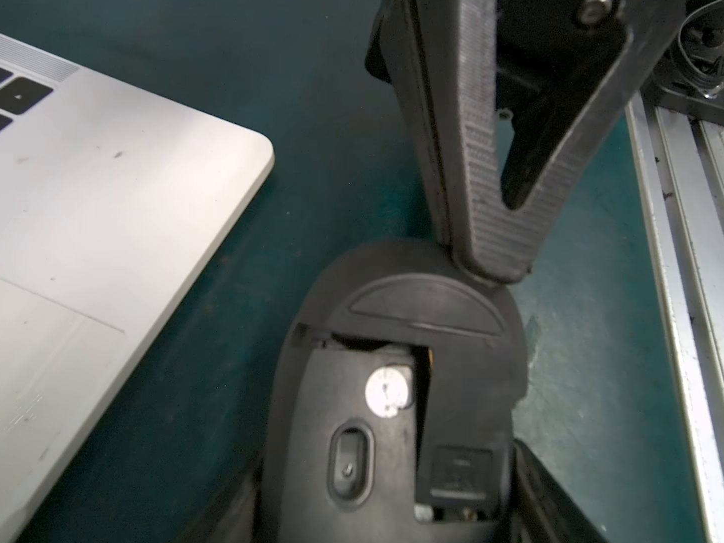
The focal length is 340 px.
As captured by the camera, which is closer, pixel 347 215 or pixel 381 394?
pixel 381 394

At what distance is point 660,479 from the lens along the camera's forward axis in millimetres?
104

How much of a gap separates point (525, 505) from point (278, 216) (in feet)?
0.383

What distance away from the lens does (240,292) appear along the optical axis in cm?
12.1

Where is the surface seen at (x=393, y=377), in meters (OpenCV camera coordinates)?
(0.007, 0.021, 0.071)

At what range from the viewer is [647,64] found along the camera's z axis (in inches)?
2.67

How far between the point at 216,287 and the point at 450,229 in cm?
8.5

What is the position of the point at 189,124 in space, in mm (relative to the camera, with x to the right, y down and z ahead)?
(-70, -57, 146)

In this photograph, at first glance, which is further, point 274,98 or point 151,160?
point 274,98

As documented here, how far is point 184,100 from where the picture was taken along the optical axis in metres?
0.162

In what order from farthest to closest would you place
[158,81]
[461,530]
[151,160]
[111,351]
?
[158,81] > [151,160] > [111,351] > [461,530]

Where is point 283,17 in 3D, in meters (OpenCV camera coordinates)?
(-0.045, -0.140, 0.201)

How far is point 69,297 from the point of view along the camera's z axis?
0.363 ft

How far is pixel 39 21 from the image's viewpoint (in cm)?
17.6

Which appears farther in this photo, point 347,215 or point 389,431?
point 347,215

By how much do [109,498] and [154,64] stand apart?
171 mm

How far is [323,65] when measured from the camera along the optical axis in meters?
0.185

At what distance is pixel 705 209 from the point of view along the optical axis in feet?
0.533

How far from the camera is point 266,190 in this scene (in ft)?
0.467

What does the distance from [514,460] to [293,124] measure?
0.498 ft

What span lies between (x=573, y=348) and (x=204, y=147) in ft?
0.533

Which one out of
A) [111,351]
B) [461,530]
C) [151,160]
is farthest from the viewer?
[151,160]
